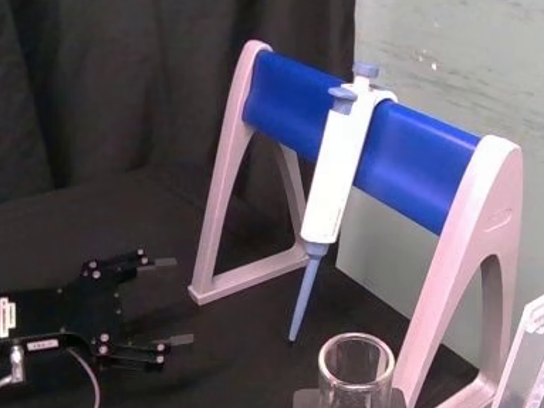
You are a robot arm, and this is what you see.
(1) How far back from the lens is point x=274, y=108? Tell me briefly.
Solution: Approximately 510 mm.
(2) please estimate depth for point x=12, y=90
Tell me briefly.
Solution: That's 752 mm.
(3) farther from camera: point x=513, y=64 or point x=433, y=101? Tell me briefly.
Solution: I'd go with point x=433, y=101.
(4) Tell me the distance between the camera and point x=93, y=198. Tell me briefly.
Solution: Looks like 830 mm.
(5) Is it more than 1000 mm from the camera to point x=539, y=132? Answer yes or no.
Solution: No
(6) If I'm looking through this camera, how far away is point x=389, y=51? Tell me briefly.
Solution: 898 mm or so.
